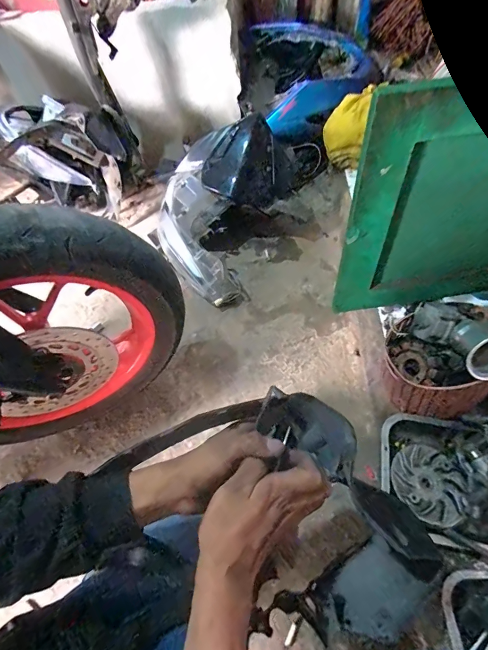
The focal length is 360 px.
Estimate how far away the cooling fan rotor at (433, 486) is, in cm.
54.3
